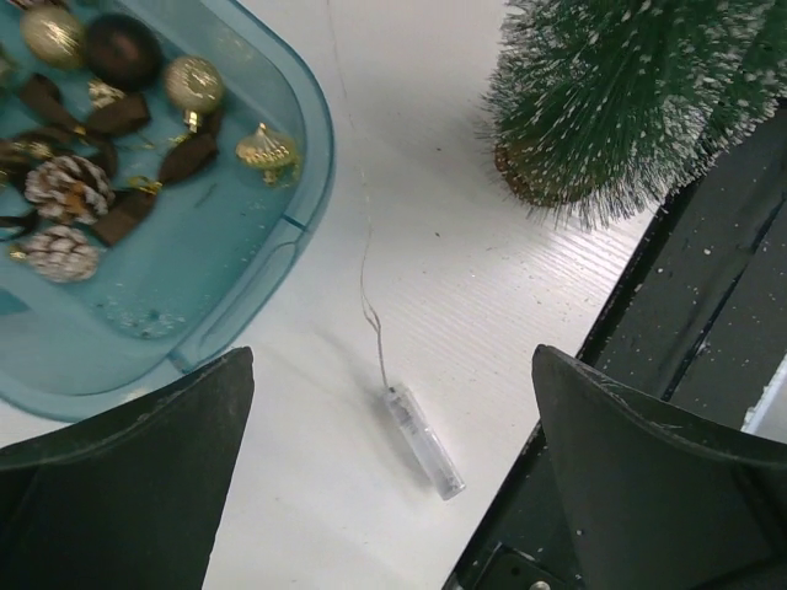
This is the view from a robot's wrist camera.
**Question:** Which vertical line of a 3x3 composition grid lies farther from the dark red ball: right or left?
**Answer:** right

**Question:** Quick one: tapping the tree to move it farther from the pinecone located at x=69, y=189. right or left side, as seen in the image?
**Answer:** left

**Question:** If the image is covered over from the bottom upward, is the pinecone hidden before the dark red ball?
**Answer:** yes

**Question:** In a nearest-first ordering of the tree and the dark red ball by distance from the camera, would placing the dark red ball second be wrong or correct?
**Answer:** correct

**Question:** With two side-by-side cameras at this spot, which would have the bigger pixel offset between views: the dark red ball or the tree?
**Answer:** the tree

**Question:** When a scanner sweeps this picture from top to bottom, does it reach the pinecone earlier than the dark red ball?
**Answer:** no

